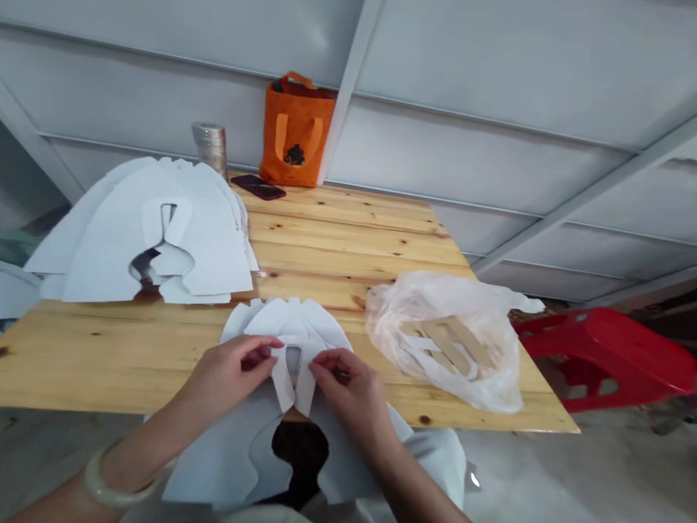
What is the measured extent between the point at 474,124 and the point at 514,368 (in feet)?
2.680

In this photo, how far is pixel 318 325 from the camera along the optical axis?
1.195ft

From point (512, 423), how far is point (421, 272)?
0.954 feet

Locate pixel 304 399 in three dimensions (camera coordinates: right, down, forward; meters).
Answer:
(-0.053, 0.215, 0.275)

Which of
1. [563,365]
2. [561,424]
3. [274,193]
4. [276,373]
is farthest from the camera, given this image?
[563,365]

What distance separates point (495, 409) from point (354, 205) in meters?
0.631

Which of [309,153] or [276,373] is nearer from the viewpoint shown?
[276,373]

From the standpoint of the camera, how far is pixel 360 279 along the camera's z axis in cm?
49.8

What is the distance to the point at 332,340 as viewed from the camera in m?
0.357

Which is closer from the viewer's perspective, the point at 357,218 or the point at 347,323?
the point at 347,323

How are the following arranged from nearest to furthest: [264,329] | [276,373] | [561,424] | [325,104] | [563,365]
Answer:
[276,373] → [264,329] → [561,424] → [325,104] → [563,365]

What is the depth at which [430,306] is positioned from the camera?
451mm

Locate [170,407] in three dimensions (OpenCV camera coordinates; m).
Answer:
(-0.169, 0.186, 0.203)

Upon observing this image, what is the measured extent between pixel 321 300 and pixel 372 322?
0.323ft

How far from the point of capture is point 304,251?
0.512m

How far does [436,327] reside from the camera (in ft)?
1.485

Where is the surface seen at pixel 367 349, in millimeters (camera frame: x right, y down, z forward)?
(26, 182, 383)

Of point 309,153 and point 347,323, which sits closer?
point 347,323

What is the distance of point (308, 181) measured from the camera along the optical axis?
0.712 m

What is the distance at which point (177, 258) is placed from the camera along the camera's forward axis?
29.0 centimetres

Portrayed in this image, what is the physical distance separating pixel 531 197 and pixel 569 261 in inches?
22.72

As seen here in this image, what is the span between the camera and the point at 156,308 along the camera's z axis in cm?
32.5

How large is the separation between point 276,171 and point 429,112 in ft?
1.512
